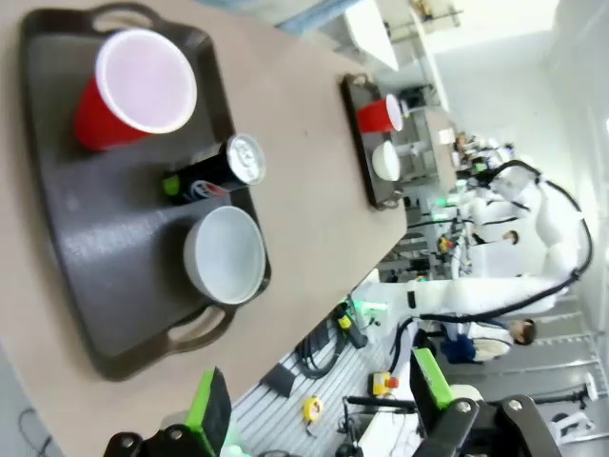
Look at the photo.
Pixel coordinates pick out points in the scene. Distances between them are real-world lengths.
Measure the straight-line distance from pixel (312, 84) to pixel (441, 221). 226.5 cm or so.
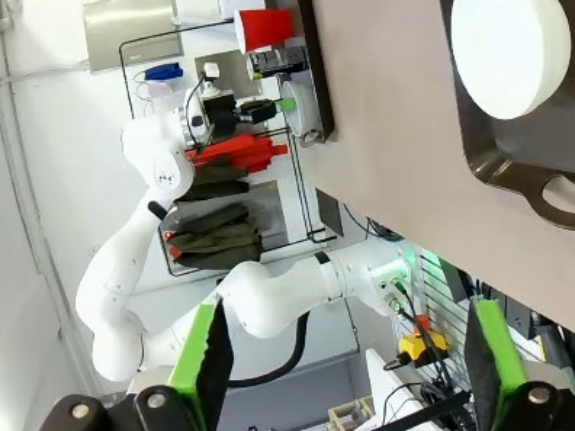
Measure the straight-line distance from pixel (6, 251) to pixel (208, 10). 248.1 cm or so.
